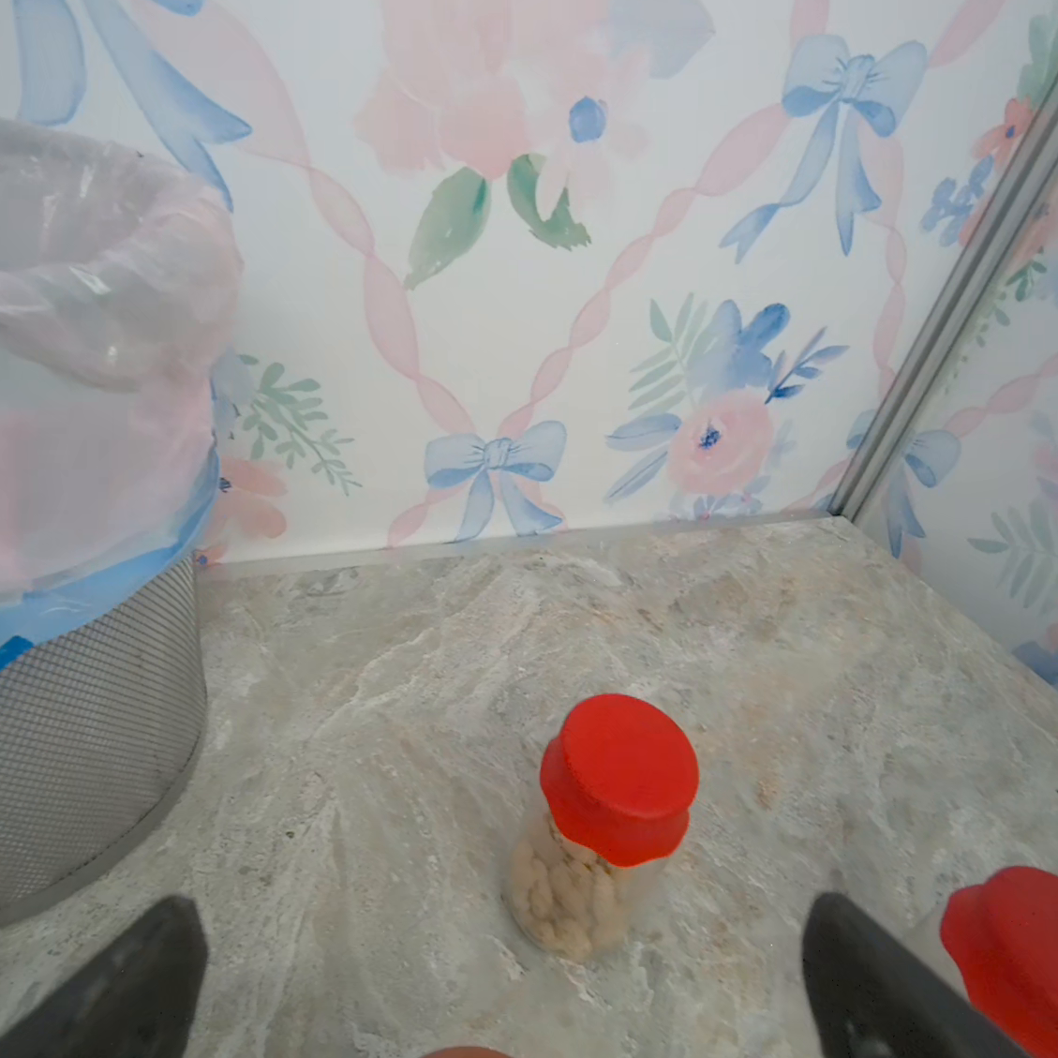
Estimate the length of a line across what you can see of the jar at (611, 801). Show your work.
Physical span ≈ 13.7 cm
Endpoints: (562, 956), (644, 701)
Span in the image = √((644 - 562)² + (956 - 701)²) = 268 px
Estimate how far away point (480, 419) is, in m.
0.56
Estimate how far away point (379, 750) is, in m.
0.41
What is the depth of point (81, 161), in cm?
29.6
